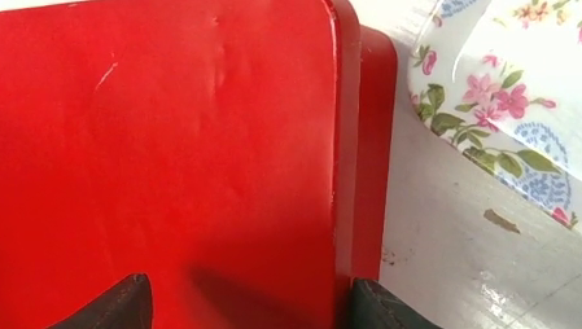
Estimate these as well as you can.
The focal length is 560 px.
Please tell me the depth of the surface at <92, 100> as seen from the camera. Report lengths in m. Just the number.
0.163
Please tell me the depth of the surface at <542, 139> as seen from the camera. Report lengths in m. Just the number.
0.177
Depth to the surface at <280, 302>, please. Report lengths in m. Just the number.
0.141
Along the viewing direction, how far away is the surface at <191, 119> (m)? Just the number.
0.148
